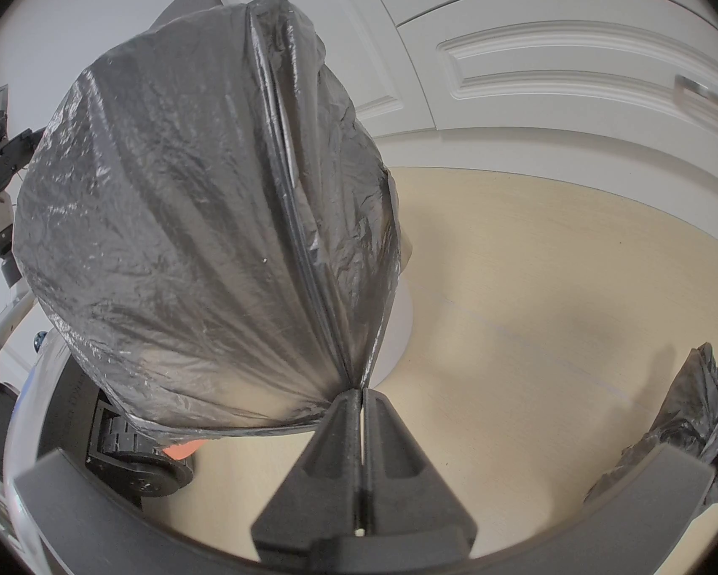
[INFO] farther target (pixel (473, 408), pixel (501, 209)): pixel (501, 209)
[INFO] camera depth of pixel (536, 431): 11 centimeters
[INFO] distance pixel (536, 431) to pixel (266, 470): 24 centimeters
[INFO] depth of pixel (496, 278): 20 centimeters
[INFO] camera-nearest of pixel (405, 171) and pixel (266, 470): pixel (266, 470)
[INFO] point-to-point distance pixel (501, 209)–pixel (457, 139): 16 centimeters
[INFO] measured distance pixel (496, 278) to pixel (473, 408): 13 centimeters
